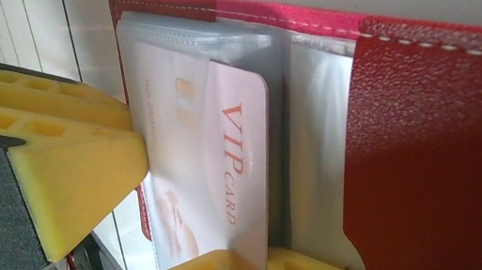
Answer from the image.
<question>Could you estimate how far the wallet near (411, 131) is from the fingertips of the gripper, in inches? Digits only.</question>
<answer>2.2</answer>
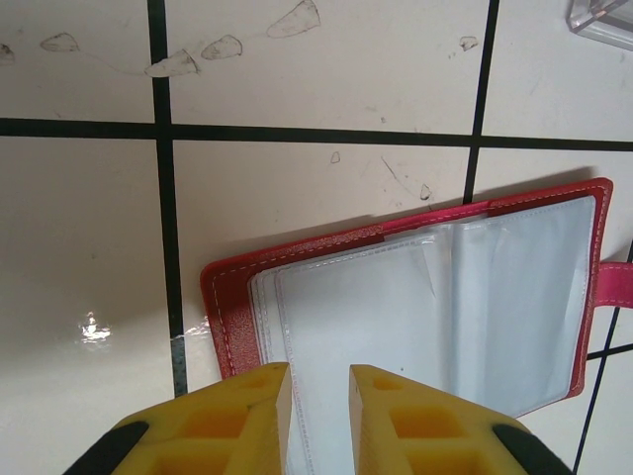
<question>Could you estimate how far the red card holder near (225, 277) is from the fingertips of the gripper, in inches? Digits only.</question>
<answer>1.6</answer>
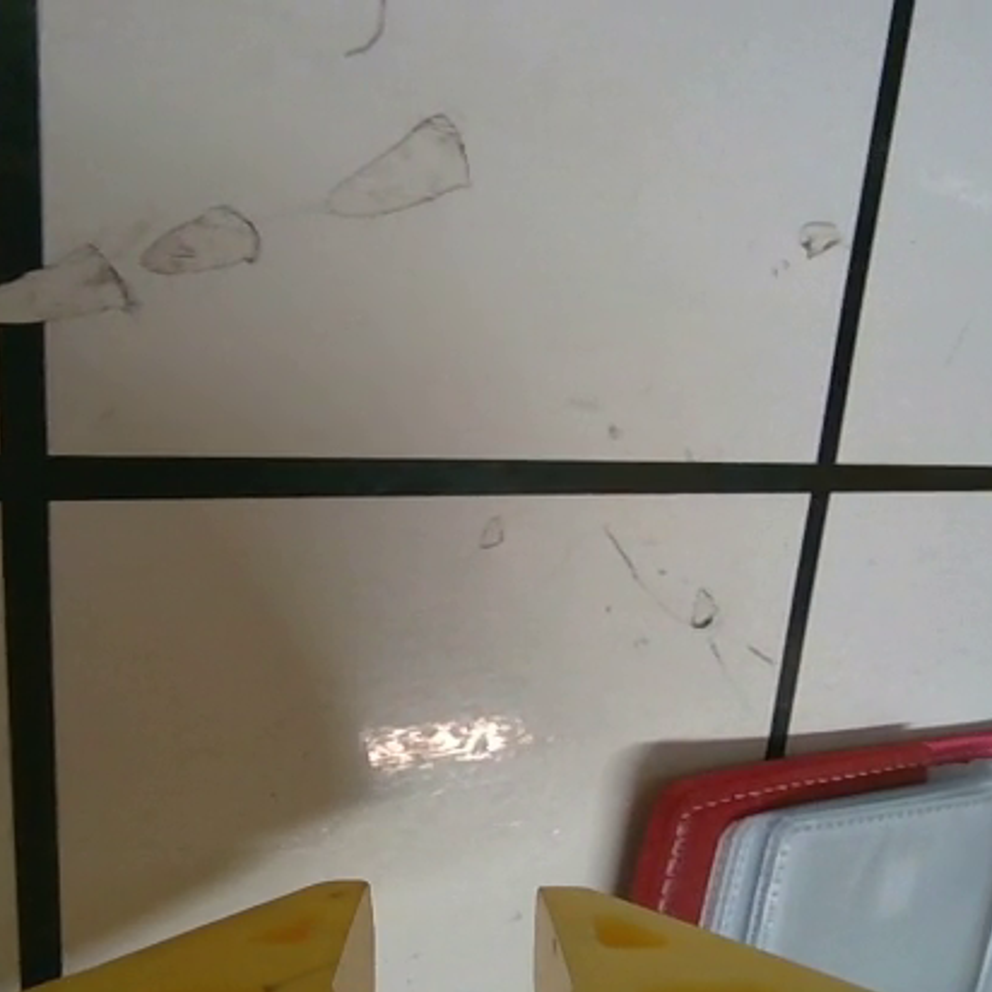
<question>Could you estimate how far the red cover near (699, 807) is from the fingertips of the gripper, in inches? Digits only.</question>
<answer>1.8</answer>
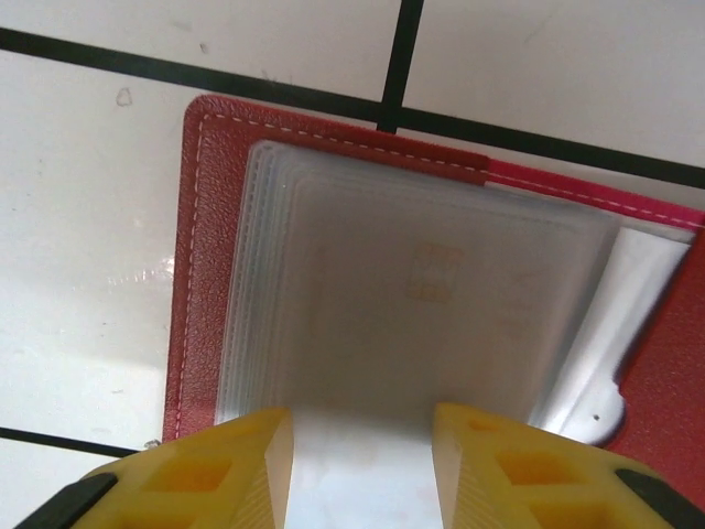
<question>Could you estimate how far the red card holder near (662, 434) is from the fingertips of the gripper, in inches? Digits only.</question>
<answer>2.8</answer>
